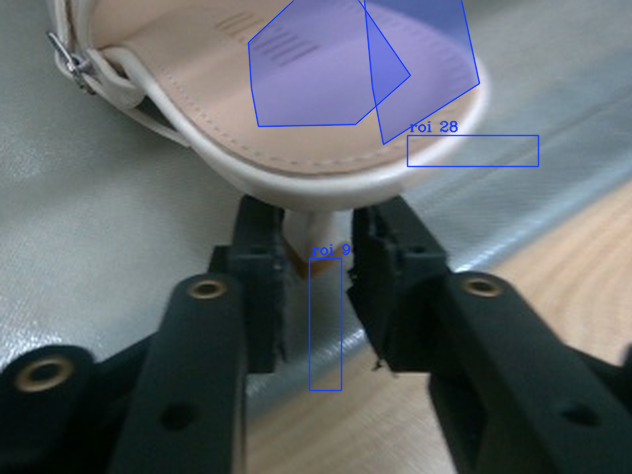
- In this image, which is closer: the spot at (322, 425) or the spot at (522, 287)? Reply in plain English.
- The spot at (322, 425) is the nearer one.
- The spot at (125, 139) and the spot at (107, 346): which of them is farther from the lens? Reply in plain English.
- My answer is the spot at (125, 139).
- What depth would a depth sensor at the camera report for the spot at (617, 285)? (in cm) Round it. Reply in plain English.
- I'd estimate 14 centimeters.
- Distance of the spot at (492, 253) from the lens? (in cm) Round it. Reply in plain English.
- The spot at (492, 253) sits about 14 centimeters away.
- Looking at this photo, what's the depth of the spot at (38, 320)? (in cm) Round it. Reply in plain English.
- The spot at (38, 320) sits about 12 centimeters away.
